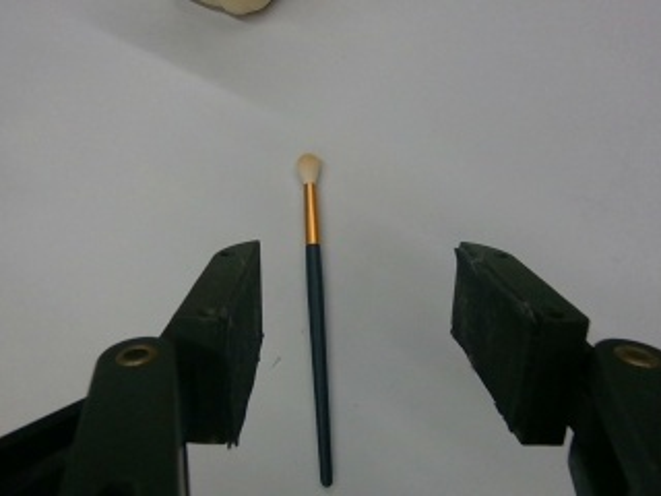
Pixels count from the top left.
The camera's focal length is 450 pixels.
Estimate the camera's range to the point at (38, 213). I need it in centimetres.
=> About 25 cm from the camera.
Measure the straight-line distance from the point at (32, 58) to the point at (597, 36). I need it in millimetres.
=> 362 mm or so.
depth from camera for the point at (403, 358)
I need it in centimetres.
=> Maybe 21 cm.
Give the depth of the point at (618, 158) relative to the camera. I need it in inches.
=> About 9 in from the camera.
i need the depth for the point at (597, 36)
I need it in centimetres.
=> About 27 cm.
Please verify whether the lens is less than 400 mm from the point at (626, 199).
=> yes
